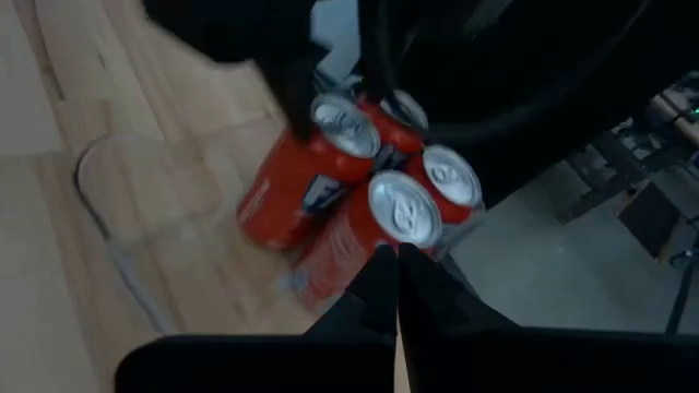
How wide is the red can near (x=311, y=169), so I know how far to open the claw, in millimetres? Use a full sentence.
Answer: The red can near (x=311, y=169) is roughly 56 mm across.
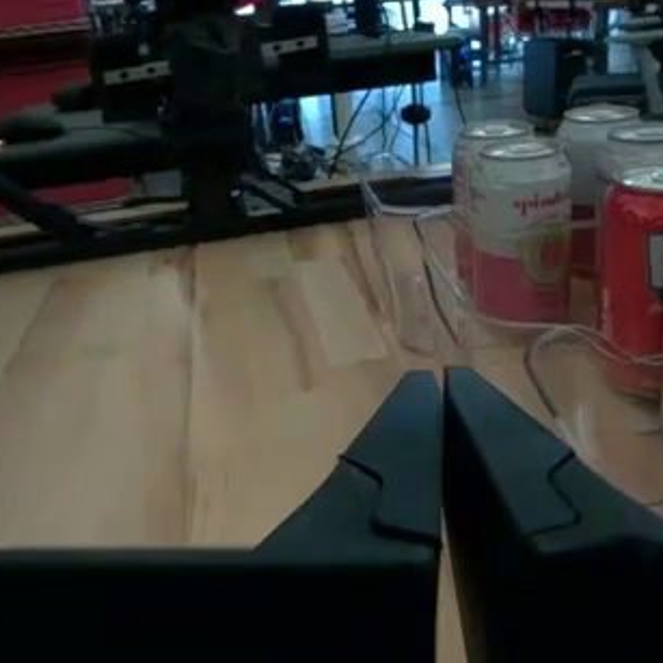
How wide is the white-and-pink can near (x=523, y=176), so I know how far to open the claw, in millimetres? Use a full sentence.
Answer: The white-and-pink can near (x=523, y=176) is roughly 62 mm across.
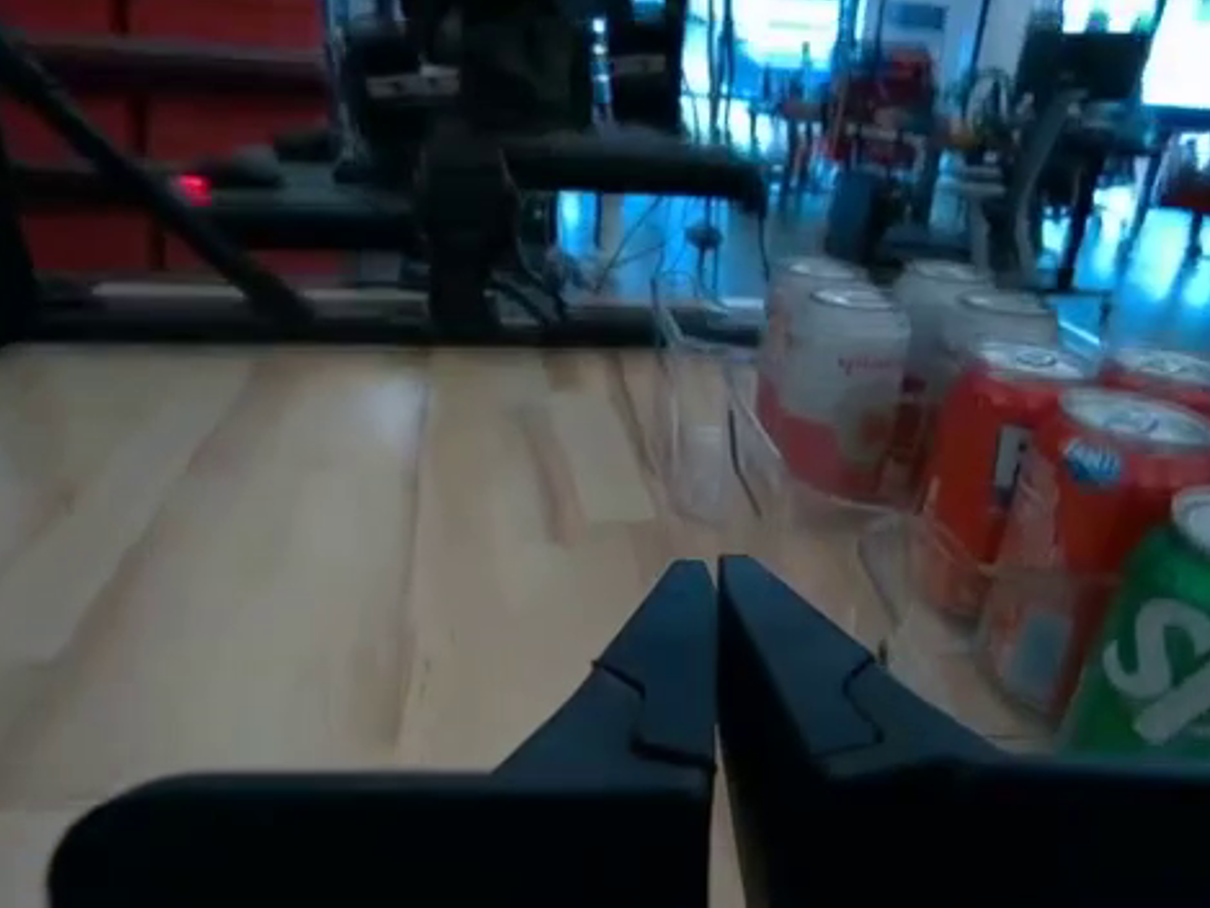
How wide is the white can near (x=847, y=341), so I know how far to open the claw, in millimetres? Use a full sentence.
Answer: The white can near (x=847, y=341) is roughly 62 mm across.
